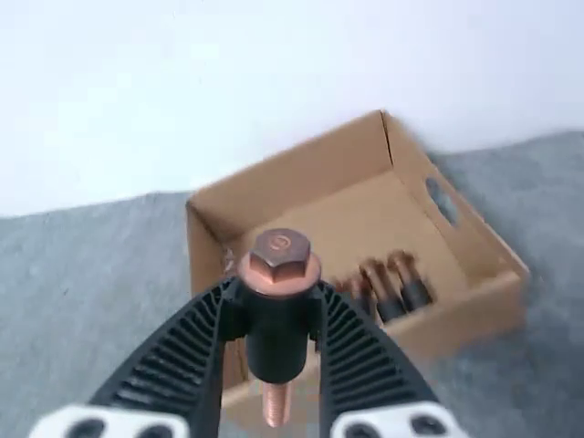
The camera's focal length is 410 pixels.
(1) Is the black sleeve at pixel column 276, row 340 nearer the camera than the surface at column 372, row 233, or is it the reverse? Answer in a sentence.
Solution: Between the black sleeve at pixel column 276, row 340 and the surface at column 372, row 233, the one closer to the camera is the black sleeve at pixel column 276, row 340.
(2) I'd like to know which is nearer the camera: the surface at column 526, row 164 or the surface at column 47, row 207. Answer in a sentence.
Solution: Of the two, the surface at column 526, row 164 and the surface at column 47, row 207, the one nearest the camera is the surface at column 526, row 164.
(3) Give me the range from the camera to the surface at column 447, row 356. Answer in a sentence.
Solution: Relative to the camera, the surface at column 447, row 356 sits at a depth of 10.8 inches.
